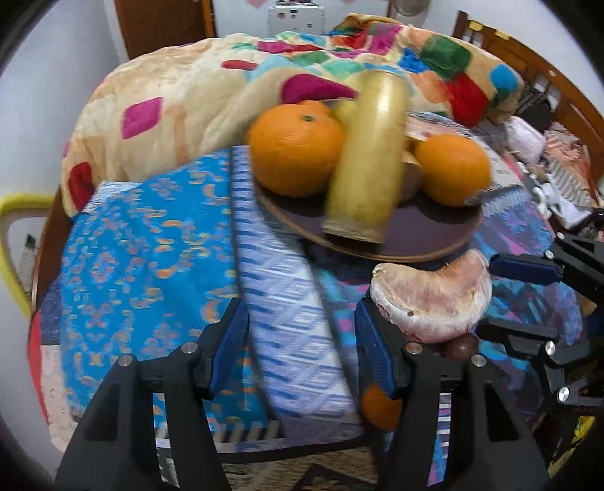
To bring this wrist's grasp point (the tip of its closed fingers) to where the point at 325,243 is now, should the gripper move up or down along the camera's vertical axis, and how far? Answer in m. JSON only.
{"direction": "up", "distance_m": 0.035}

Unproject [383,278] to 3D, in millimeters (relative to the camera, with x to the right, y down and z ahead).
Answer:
(41, 18, 111)

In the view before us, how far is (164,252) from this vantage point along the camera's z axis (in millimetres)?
137

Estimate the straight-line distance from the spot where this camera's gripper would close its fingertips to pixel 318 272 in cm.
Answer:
2.1

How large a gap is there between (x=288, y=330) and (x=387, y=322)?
0.055 m

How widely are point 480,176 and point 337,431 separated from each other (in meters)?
0.172

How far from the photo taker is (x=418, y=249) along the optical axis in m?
0.125

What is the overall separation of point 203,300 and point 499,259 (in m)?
0.186

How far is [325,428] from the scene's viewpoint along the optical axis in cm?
8.9

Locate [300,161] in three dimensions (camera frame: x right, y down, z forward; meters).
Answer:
(-0.001, -0.044, 0.121)

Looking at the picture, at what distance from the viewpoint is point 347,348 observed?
0.377ft

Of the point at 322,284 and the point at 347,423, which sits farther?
the point at 322,284

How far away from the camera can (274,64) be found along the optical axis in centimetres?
31.6

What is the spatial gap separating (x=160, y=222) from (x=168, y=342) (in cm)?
8.9

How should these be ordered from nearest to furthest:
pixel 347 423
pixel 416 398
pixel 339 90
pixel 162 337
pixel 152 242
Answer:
pixel 416 398, pixel 347 423, pixel 162 337, pixel 152 242, pixel 339 90

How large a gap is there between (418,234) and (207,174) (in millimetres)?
175

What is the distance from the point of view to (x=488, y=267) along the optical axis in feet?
0.378

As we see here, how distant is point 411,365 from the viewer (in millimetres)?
67

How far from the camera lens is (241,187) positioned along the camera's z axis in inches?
6.74

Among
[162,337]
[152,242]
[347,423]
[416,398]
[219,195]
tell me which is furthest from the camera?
[219,195]

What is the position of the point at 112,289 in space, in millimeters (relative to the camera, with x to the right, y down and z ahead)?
(-147, 35, 131)

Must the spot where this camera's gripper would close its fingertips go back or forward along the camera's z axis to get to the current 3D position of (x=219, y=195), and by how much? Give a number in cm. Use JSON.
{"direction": "forward", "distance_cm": 4.5}

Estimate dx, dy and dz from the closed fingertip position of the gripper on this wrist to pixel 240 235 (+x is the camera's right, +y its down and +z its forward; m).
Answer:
(-0.041, -0.040, 0.020)

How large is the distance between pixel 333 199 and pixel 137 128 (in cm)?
40.7

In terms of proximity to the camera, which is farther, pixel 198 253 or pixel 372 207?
pixel 198 253

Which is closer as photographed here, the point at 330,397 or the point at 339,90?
the point at 330,397

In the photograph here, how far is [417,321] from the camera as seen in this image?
3.79 inches
